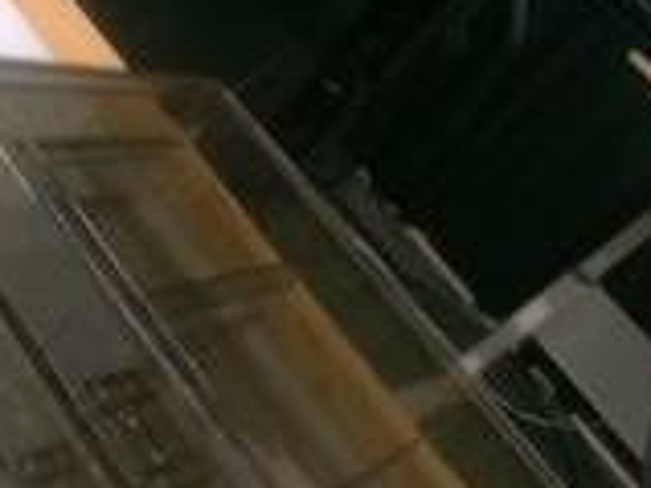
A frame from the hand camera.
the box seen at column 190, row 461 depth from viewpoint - 21 centimeters
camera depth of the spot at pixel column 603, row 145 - 200 centimeters
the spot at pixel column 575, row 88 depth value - 200 centimeters
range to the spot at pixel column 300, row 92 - 169 centimeters
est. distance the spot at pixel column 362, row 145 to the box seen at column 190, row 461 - 175 centimeters
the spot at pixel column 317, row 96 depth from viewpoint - 174 centimeters
